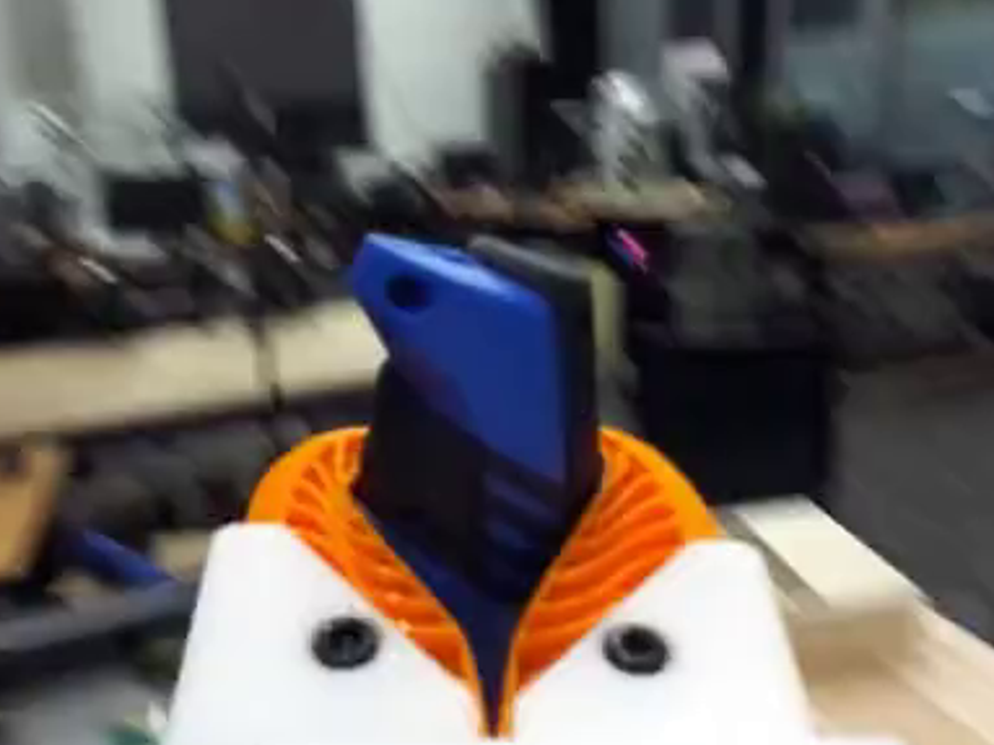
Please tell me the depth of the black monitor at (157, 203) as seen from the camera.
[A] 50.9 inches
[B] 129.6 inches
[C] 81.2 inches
[B]
